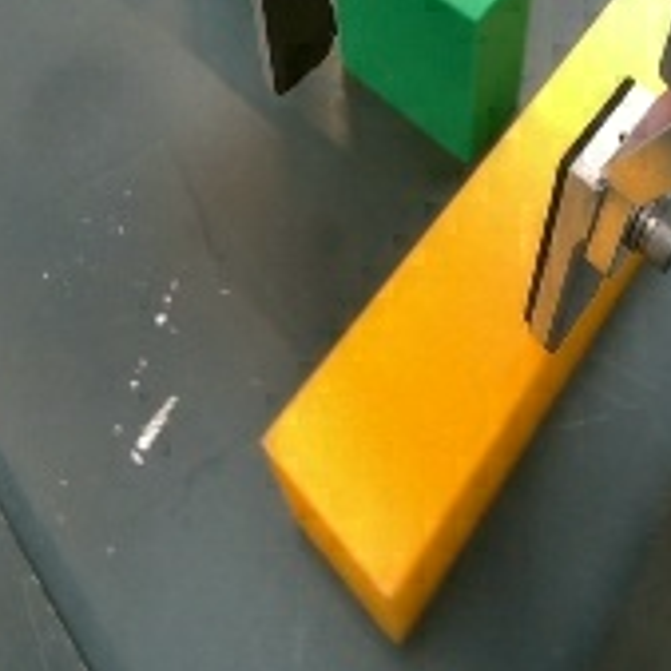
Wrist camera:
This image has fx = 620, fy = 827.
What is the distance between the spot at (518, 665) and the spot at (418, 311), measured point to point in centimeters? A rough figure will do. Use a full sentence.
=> The estimated distance from the spot at (418, 311) to the spot at (518, 665) is 7 cm.
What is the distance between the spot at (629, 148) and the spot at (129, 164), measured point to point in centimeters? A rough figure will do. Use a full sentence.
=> The estimated distance from the spot at (129, 164) to the spot at (629, 148) is 18 cm.
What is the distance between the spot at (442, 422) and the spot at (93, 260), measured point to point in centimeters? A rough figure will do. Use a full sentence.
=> The estimated distance from the spot at (93, 260) to the spot at (442, 422) is 13 cm.
